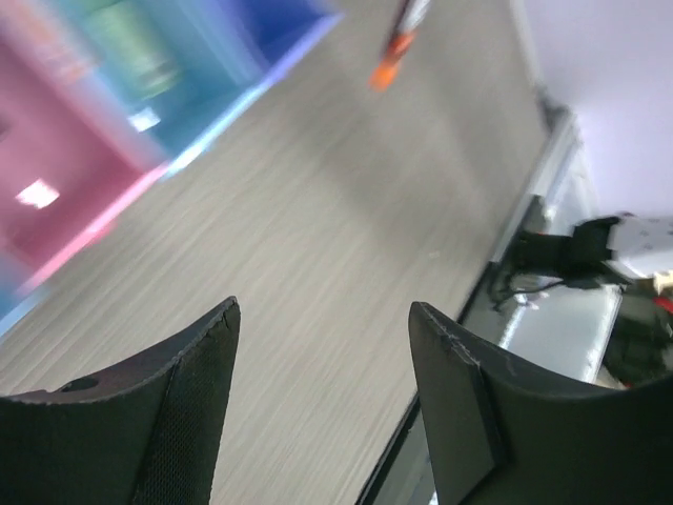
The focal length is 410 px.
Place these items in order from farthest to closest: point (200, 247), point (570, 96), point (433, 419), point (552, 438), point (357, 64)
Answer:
point (570, 96) > point (357, 64) > point (200, 247) > point (433, 419) > point (552, 438)

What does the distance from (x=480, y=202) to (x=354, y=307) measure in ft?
0.840

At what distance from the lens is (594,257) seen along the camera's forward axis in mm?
505

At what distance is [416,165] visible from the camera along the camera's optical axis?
44.6cm

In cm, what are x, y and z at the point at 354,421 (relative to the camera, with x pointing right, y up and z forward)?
(1.7, -16.6, 41.1)

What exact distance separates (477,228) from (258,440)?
0.377 m

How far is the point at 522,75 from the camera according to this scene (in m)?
0.599

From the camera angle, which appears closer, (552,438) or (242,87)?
(552,438)

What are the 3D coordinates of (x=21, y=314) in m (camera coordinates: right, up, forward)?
(-0.122, -0.023, 0.157)

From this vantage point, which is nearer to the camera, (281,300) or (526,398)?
(526,398)

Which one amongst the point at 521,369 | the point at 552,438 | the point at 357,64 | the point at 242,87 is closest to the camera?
the point at 552,438

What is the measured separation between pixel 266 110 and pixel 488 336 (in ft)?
1.427

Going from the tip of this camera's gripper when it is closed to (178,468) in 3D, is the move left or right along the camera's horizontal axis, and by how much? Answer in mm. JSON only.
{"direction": "left", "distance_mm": 30}

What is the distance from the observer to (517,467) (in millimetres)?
67

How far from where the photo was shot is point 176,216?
274 mm

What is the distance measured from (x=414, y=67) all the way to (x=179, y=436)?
431mm

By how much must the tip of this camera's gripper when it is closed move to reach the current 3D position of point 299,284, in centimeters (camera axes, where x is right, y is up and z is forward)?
(-2.9, -0.7, 20.0)

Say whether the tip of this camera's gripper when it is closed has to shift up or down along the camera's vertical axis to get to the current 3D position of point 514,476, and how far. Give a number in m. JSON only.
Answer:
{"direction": "down", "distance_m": 0.019}

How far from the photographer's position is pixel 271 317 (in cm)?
33.3

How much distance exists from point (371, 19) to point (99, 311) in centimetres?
33.7

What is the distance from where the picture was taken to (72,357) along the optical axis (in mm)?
239

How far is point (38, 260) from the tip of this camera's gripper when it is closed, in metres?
0.123

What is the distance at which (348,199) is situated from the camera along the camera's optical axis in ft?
1.250

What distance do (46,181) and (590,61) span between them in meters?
0.762

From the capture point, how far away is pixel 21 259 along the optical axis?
186mm

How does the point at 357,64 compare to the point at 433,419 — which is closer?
the point at 433,419

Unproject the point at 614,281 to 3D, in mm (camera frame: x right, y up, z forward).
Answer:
(346, -33, 510)
